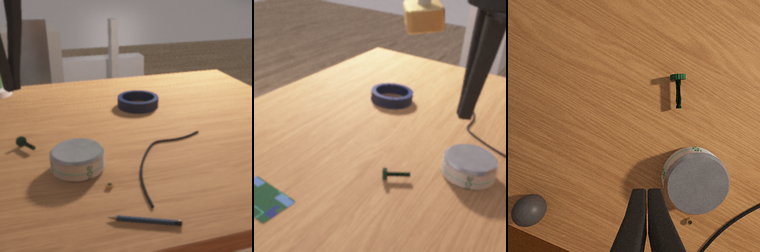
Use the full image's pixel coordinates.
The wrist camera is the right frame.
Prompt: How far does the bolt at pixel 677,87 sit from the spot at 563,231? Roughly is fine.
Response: Around 26 cm.

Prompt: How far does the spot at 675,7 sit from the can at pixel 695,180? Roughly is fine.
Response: Around 21 cm.

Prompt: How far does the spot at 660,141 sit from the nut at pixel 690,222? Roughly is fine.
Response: Around 13 cm.

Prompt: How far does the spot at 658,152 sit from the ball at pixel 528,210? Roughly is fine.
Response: Around 18 cm.

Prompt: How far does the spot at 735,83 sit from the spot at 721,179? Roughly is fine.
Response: Around 13 cm.

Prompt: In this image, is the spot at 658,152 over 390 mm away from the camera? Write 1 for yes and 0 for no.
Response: 0

